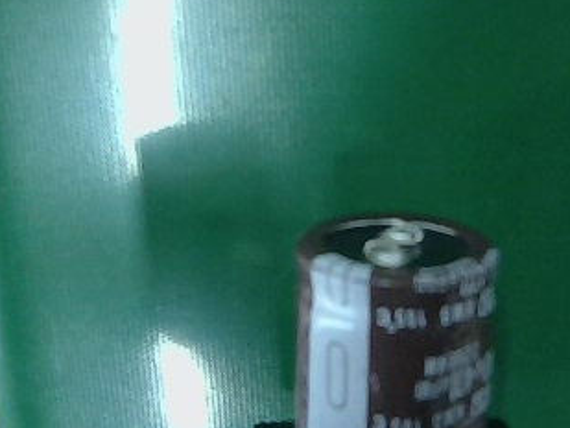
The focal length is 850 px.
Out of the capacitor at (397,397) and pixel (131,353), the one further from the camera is pixel (131,353).
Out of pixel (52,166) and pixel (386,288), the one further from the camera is pixel (52,166).
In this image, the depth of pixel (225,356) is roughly 6.9 in.
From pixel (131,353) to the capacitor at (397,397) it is 2.9 in.
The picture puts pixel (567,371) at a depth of 6.9 in.
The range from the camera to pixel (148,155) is 6.4 in.
